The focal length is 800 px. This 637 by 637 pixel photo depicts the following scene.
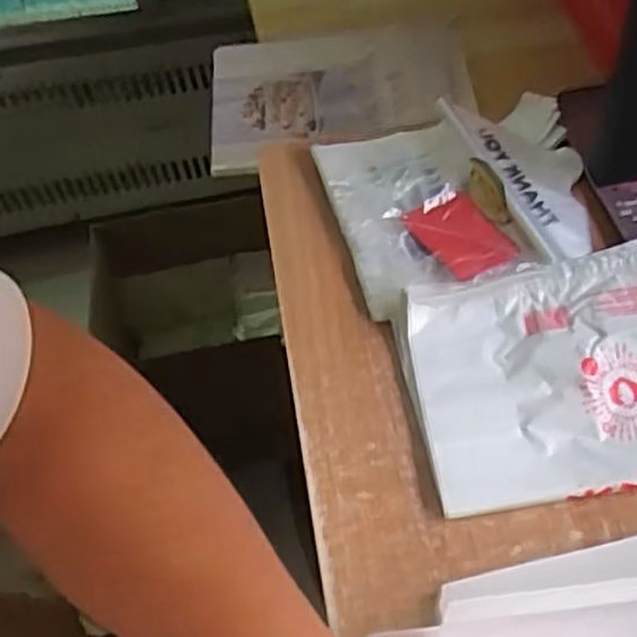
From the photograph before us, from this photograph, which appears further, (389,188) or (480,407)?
(389,188)

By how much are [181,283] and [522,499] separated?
964mm

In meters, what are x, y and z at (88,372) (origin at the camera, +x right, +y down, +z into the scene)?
(-0.081, 0.019, 0.306)

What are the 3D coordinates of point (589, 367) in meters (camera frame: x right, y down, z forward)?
(0.193, 0.035, 0.548)

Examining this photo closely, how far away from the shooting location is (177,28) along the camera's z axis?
4.346ft

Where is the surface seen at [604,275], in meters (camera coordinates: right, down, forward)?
(0.217, -0.033, 0.583)

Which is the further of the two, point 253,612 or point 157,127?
point 157,127

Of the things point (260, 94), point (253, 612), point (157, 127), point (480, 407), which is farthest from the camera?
point (157, 127)

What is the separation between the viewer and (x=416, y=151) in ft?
2.27

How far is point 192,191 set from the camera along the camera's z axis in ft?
5.09

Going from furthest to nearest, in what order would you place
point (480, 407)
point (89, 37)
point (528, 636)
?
point (89, 37) → point (480, 407) → point (528, 636)

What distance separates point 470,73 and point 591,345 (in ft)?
1.58

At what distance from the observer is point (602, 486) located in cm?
50.9

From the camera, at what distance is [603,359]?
0.55 metres

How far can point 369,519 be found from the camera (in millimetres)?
527

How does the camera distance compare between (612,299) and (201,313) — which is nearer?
(612,299)

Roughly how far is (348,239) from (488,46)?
41.2 cm

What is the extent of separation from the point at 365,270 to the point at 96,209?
1144 mm

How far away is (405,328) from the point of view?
1.940ft

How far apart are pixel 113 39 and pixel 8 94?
190mm

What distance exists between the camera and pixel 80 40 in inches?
51.27

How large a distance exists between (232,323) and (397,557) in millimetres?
912

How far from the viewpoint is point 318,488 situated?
0.54 meters
